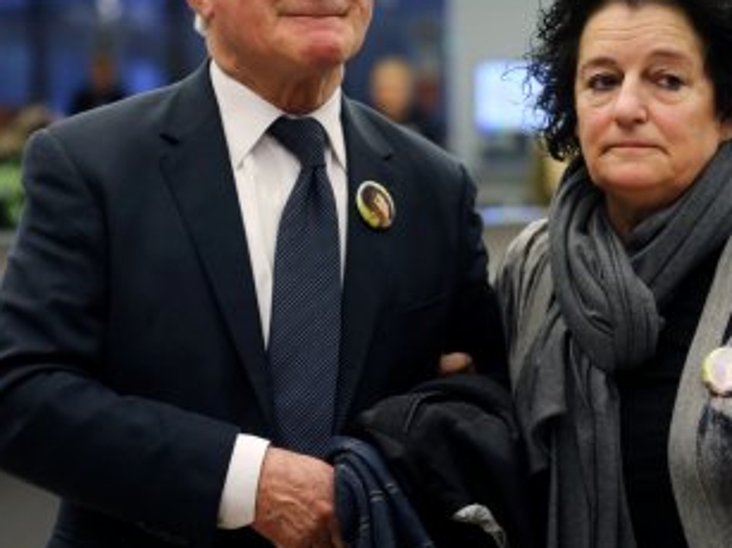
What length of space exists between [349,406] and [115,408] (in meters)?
0.28

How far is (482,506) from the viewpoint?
9.30ft

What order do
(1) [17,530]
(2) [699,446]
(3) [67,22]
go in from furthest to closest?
(3) [67,22]
(1) [17,530]
(2) [699,446]

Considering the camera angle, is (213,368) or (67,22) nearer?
(213,368)

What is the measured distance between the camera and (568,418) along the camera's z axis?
113 inches

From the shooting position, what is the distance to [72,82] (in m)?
24.3

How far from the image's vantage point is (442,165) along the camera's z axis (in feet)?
10.4

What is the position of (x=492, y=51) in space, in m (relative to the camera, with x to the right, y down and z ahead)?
(0.76, -1.34, 15.78)

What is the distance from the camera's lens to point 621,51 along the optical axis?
291 cm

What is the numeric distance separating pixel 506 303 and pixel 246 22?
47cm

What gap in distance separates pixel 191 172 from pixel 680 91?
55 centimetres

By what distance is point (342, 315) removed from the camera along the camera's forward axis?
2.94m

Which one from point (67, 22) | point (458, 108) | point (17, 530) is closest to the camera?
point (17, 530)

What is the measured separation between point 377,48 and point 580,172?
70.1ft

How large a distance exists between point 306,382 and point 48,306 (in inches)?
11.7

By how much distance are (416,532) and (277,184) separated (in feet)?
1.45

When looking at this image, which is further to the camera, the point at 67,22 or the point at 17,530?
the point at 67,22

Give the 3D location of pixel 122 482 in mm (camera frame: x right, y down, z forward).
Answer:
(-256, 220, 2787)

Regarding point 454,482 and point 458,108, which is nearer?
point 454,482

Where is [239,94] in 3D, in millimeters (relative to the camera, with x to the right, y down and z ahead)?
(-143, -205, 3001)

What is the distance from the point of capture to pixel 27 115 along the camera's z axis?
34.4 ft

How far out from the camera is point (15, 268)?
113 inches

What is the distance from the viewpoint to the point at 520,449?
2.89 meters
